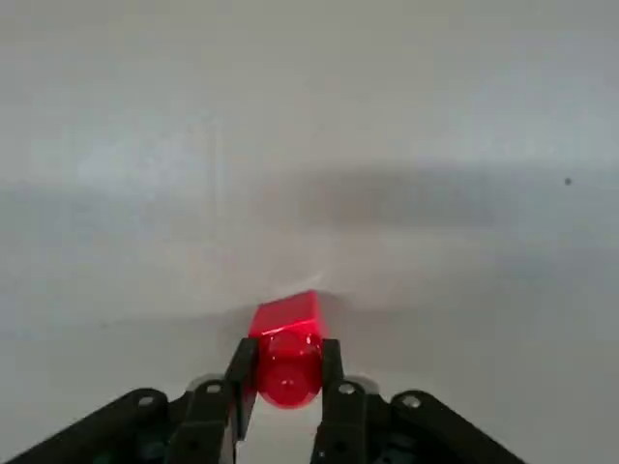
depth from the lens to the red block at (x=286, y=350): 14.7 cm.
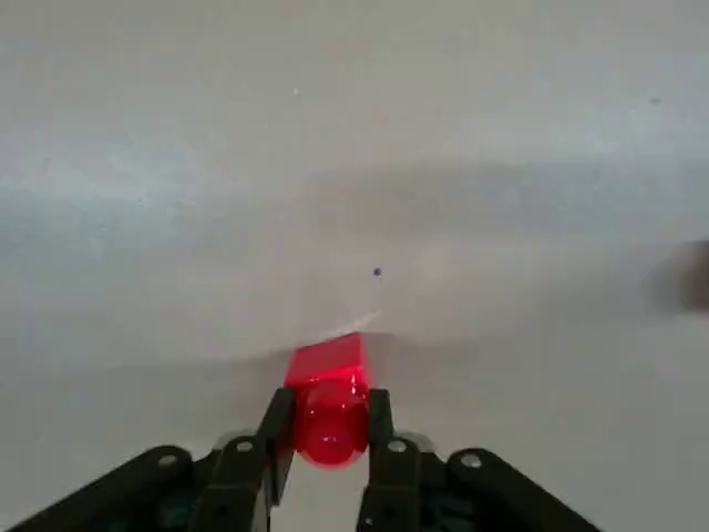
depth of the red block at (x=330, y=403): 14.7 cm.
